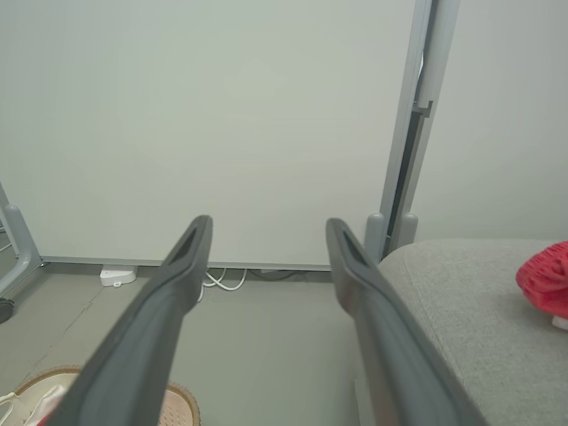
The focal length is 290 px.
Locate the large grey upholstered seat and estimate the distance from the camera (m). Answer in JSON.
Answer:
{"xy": [475, 307], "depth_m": 0.301}

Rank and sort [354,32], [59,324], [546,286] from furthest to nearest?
[59,324]
[354,32]
[546,286]

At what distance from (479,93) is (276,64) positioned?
415mm

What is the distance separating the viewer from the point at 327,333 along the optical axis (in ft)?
2.30

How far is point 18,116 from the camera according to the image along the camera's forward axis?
619 mm

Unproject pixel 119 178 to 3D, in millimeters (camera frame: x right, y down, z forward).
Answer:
(-404, -84, 689)

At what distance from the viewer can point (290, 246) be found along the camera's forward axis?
2.546 feet

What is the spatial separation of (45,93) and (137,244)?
413 millimetres

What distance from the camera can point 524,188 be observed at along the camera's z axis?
684 mm

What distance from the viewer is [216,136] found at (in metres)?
0.64

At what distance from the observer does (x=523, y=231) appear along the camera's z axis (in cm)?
74.0

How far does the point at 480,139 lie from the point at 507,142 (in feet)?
0.20

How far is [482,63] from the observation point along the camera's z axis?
56.0cm

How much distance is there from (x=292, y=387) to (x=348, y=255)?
0.60 metres

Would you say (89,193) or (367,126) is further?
(89,193)

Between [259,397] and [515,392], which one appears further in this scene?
[259,397]

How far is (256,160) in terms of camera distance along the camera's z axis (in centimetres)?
66.3

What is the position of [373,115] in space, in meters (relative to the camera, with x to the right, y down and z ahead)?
(0.187, -0.207, 0.614)
